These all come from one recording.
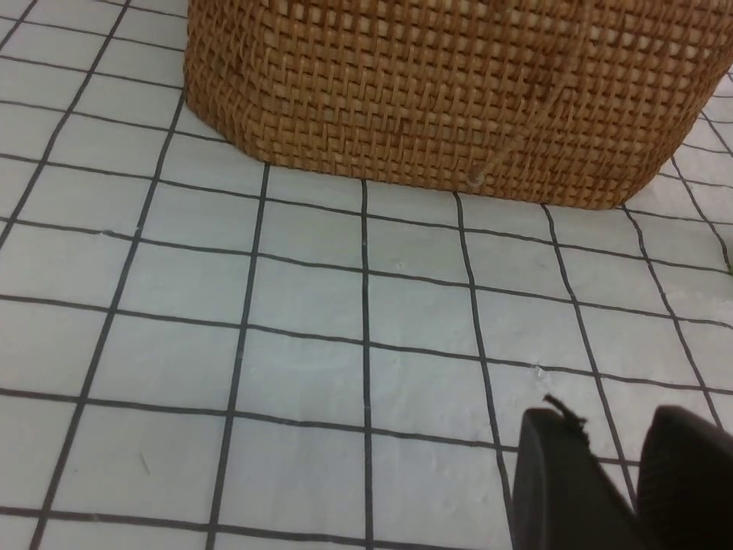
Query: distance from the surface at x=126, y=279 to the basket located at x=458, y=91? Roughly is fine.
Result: 16 cm
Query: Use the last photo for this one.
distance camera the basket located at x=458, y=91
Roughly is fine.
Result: 31 cm
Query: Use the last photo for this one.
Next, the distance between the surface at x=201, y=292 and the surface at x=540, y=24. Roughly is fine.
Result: 18 cm
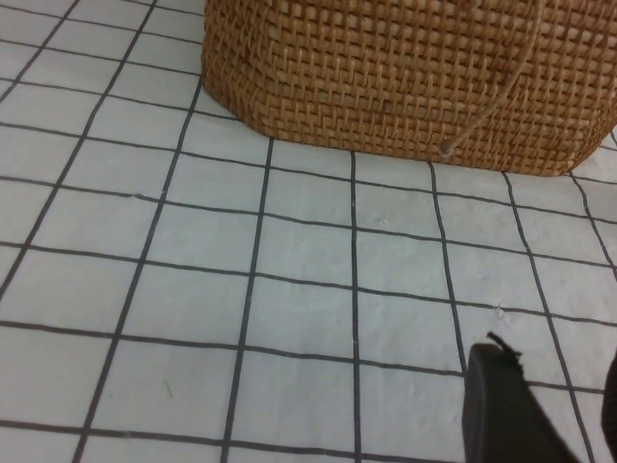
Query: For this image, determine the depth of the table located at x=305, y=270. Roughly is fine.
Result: 27 cm
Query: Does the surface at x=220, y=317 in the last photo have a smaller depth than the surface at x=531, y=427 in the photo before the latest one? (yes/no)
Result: no
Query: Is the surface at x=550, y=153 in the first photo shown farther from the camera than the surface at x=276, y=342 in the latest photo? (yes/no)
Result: yes
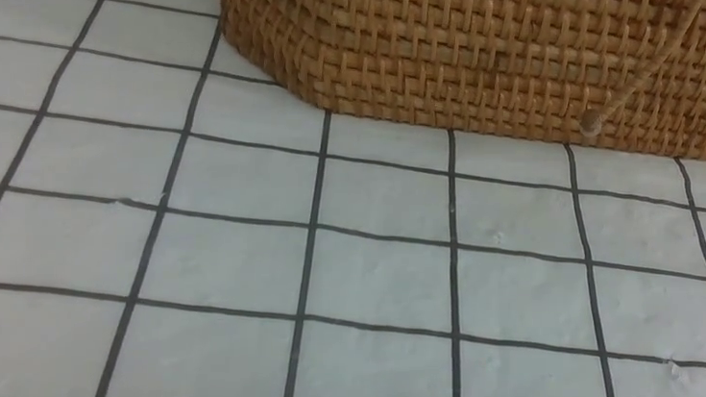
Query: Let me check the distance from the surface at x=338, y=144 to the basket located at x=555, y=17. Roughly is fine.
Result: 9 cm
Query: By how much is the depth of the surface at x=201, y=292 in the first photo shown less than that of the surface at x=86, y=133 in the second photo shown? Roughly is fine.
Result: 5 cm
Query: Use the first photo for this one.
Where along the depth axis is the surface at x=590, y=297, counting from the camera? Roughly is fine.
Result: 32 cm
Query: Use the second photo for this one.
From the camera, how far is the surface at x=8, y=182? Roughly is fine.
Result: 28 cm
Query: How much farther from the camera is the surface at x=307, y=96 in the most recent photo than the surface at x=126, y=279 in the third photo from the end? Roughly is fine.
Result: 8 cm
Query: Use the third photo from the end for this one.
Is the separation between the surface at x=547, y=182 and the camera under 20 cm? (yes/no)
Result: no
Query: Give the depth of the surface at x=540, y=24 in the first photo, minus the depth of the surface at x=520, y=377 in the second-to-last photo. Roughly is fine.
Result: 20 cm
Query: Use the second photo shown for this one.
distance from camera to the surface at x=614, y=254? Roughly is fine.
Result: 31 cm
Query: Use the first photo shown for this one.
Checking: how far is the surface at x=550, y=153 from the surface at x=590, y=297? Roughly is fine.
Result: 7 cm
